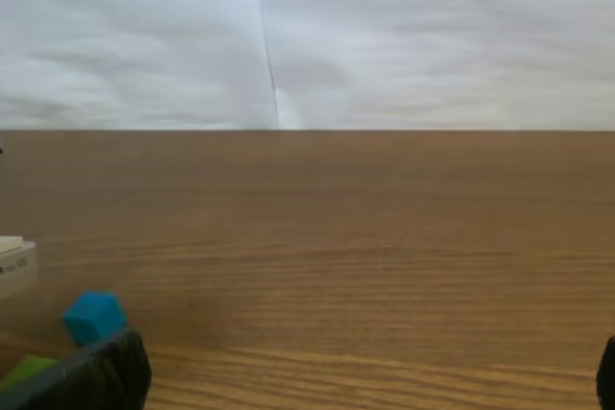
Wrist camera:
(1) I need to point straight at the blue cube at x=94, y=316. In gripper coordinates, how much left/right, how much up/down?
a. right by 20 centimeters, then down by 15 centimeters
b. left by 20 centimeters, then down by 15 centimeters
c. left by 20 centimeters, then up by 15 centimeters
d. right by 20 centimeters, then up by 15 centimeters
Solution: b. left by 20 centimeters, then down by 15 centimeters
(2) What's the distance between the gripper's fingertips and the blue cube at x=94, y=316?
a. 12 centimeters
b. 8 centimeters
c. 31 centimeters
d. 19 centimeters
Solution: c. 31 centimeters
